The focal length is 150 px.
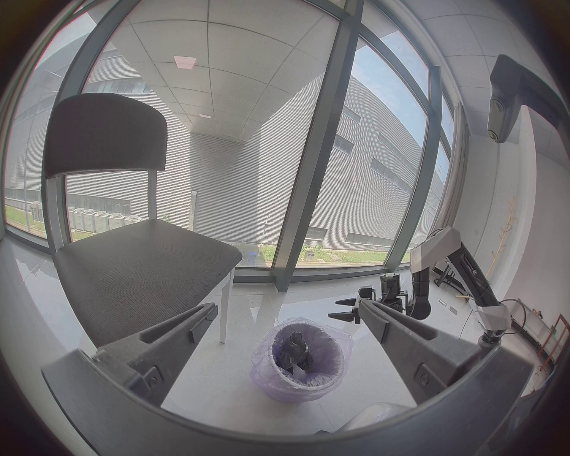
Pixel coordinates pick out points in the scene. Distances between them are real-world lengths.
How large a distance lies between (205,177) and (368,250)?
4.913 feet

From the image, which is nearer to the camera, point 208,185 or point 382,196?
point 208,185

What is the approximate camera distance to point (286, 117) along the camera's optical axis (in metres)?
0.713

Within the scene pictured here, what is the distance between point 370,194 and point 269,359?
1257 millimetres

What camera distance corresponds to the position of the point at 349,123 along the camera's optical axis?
2.791 feet

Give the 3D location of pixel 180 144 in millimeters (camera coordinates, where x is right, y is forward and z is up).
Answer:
(-493, 582, 400)

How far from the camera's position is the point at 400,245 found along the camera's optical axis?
1523 millimetres

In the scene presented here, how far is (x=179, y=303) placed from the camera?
196 millimetres

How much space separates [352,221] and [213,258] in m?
1.100

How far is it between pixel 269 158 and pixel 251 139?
13.9 cm

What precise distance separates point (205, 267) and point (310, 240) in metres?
0.850

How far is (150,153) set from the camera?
35.1 centimetres

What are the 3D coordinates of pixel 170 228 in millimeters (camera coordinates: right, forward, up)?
(-347, 399, 3)

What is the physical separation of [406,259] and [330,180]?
73.66 inches

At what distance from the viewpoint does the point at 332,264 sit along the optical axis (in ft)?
4.166

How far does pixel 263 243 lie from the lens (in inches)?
37.19

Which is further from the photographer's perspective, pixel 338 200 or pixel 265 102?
pixel 338 200

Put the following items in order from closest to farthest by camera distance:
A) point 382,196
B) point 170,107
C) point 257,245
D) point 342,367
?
point 342,367 → point 170,107 → point 257,245 → point 382,196

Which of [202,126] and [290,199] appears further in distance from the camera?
[290,199]

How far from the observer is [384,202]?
49.49 inches

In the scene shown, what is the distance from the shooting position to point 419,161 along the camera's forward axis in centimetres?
129.3

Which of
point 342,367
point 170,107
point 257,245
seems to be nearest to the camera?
point 342,367

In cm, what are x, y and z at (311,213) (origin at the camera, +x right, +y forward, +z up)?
(14.0, 80.6, 8.7)
